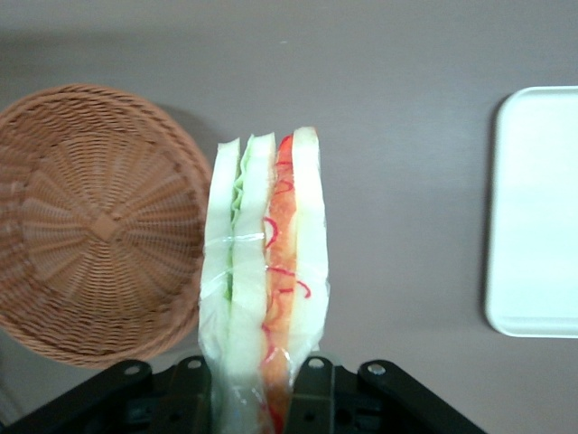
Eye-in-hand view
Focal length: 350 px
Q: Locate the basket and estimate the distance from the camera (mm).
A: [90, 226], 395 mm
